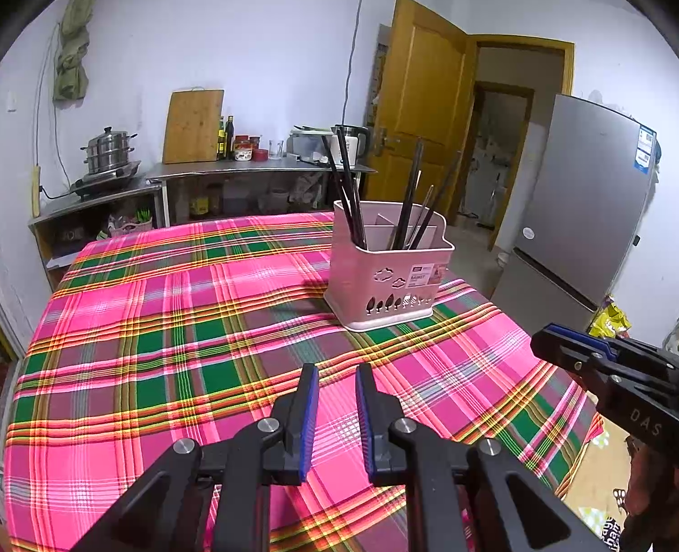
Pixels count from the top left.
**Question:** I'm wondering how far the point at 497,151 is from the point at 248,146.
[1] 3.51 meters
[2] 1.84 meters
**Answer:** [1]

**Question:** I'm wondering how far the point at 463,166 is from the point at 420,76.
[1] 1.96 meters
[2] 7.65 meters
[3] 3.87 meters
**Answer:** [1]

**Question:** I'm wondering how far the point at 502,241 is from the point at 553,427.
[1] 3.06 meters
[2] 2.06 meters
**Answer:** [1]

